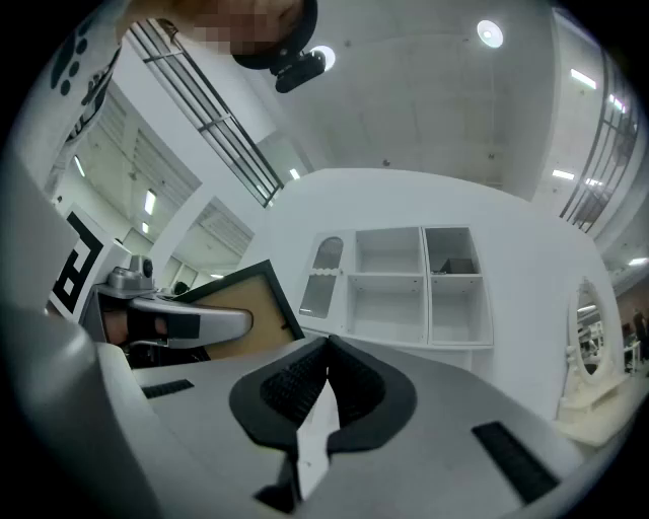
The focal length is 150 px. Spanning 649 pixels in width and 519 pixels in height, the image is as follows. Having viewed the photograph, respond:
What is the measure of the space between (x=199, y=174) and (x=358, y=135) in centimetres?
248.8

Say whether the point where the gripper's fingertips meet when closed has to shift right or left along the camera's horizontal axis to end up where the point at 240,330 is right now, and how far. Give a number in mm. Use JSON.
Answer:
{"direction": "left", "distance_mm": 68}

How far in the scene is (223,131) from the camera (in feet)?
6.236

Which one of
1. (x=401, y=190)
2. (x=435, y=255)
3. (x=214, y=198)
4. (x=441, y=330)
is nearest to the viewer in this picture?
(x=441, y=330)

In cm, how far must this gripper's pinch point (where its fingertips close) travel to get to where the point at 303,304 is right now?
81.3

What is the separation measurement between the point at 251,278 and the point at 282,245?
161.6 cm

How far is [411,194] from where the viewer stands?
1340 millimetres

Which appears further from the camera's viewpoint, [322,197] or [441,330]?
[322,197]

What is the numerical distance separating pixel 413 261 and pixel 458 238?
12.73 inches

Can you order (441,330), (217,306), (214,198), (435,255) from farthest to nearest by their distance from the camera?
(214,198) → (435,255) → (441,330) → (217,306)

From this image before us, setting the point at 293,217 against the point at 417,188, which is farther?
the point at 293,217

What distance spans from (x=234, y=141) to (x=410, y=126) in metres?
2.956

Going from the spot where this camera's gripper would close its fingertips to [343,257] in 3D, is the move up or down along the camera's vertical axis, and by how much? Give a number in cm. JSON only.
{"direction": "up", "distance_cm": 6.0}

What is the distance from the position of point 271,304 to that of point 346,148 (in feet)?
9.958

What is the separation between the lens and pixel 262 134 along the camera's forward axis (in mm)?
2405

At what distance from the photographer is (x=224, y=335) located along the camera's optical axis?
10.7cm

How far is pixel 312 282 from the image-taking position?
3.091ft

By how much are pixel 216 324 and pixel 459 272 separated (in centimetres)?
91.2

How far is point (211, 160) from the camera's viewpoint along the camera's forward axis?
1.669 meters

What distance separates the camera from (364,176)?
73.32 inches

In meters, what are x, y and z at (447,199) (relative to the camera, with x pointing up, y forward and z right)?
(0.551, 1.134, 1.121)

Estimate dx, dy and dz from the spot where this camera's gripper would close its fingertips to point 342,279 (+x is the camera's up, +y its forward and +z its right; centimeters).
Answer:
(-6.1, 74.9, 10.2)

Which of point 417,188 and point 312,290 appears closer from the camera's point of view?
point 312,290

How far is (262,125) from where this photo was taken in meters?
2.319

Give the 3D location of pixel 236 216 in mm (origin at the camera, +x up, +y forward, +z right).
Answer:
(661, 2132, -1368)

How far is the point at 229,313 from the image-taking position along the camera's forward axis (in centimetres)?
11.5

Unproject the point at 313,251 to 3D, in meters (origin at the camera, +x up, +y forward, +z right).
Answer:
(0.051, 1.080, -0.082)
